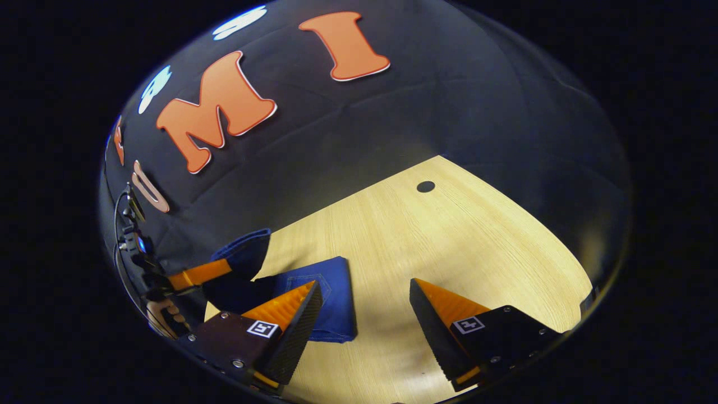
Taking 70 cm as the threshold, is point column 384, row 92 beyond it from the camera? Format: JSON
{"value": false}
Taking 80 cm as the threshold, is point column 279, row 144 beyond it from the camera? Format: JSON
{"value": false}
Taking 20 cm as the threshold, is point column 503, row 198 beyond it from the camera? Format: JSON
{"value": true}
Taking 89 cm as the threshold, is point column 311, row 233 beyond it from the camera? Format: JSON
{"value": false}
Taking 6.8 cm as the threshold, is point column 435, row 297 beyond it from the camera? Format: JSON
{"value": true}
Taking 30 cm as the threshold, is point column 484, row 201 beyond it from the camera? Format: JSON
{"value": true}
